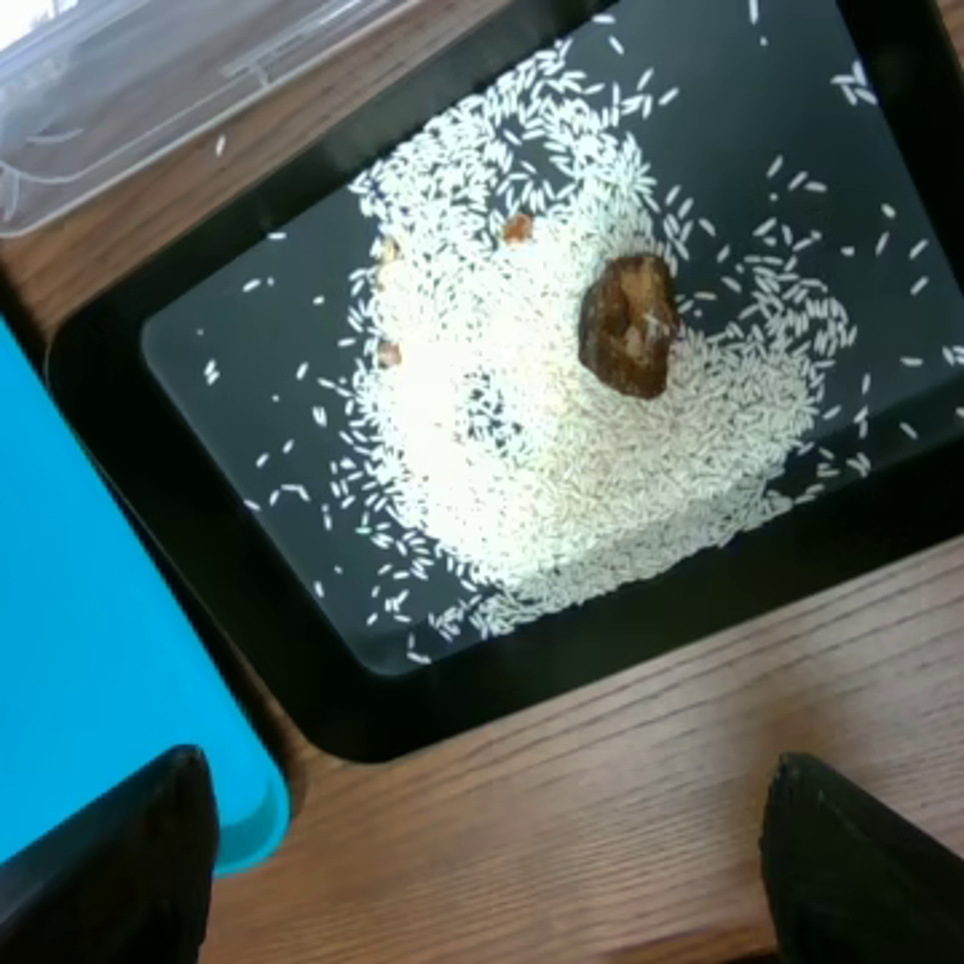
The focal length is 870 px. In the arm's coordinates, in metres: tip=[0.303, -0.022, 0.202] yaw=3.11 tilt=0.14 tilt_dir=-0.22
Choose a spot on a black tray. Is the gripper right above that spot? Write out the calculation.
Black tray: at (376, 705)
Spot straight below the gripper: (577, 340)
Offset right in the picture ≈ -0.071 m
Offset up in the picture ≈ -0.145 m
Picture right, in the arm's axes = (cos(yaw), sin(yaw)) = (cos(3.11), sin(3.11)) = (-1.000, 0.032)
Picture up, in the arm's axes = (-sin(yaw), cos(yaw)) = (-0.032, -1.000)
Move = offset right × picture right + offset up × picture up = -0.071 × (-1.000, 0.032) + (-0.145) × (-0.032, -1.000) = (0.076, 0.143) m
Goal = tip + move = (0.303, -0.022) + (0.076, 0.143) = (0.379, 0.121) m
Length of the move = √(0.076² + 0.143²) = 0.162 m
Lined up (within 0.02 m)? 0.162 ≥ 0.02, so no
